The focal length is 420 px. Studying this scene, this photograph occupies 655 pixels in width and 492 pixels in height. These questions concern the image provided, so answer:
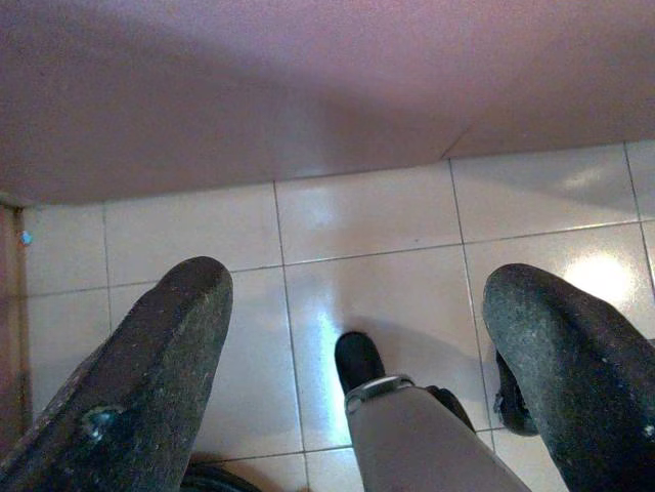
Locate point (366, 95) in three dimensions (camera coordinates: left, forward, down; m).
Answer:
(-0.032, 0.379, -0.137)

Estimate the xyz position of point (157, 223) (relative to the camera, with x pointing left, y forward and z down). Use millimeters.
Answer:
(291, 679, -33)

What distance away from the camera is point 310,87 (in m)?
0.349

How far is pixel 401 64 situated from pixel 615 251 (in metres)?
0.562

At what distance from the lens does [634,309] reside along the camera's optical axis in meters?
0.666

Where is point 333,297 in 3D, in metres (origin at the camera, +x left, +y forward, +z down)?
(-0.002, 0.676, 0.089)

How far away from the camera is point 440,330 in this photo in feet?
2.187

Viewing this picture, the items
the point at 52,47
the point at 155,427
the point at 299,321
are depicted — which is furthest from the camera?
the point at 299,321

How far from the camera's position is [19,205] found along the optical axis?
624 mm

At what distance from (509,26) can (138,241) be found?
24.04 inches

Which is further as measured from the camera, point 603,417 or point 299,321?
point 299,321

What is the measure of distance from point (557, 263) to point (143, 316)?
725 mm

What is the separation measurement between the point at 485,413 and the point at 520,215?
0.326 m

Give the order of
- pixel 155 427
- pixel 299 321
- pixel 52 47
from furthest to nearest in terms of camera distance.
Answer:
pixel 299 321, pixel 52 47, pixel 155 427

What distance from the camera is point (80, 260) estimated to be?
677 mm

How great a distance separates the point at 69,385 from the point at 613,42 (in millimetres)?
423

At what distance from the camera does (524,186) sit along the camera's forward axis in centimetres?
68.3

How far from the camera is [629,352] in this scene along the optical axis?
64mm

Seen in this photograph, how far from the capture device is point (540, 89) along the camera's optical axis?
16.04 inches

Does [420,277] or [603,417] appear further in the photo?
[420,277]

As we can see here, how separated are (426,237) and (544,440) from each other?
0.609 meters

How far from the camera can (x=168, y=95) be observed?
33.7 cm

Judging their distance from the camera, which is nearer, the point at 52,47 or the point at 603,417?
the point at 603,417
